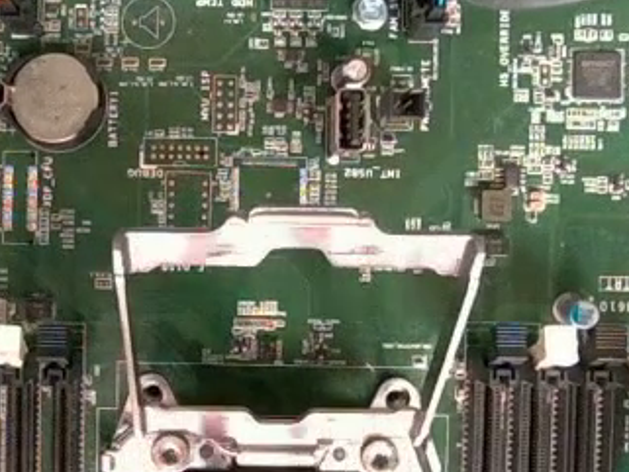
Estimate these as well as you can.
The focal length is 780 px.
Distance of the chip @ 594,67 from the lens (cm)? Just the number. 17.5
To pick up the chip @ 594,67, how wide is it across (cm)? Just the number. 1.2
